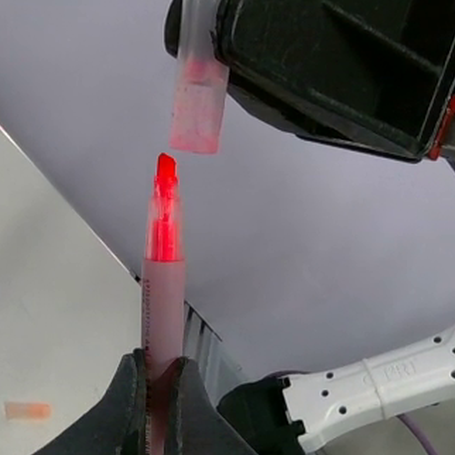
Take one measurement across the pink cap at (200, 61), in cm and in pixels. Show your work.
True size ≈ 1.0 cm
Edge pixels: (177, 59), (222, 64)
Size in the image = √((222 − 177)² + (64 − 59)²) = 45 px
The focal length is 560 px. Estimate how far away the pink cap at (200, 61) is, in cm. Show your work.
Distance = focal length × true size ÷ size in the image = 560 × 1.0 ÷ 45 = 12.4 cm
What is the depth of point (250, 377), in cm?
87.5
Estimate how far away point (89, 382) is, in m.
0.549
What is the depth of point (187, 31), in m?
0.123
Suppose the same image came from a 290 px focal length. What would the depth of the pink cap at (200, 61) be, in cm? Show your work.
Distance = focal length × true size ÷ size in the image = 290 × 1.0 ÷ 45 = 6.4 cm
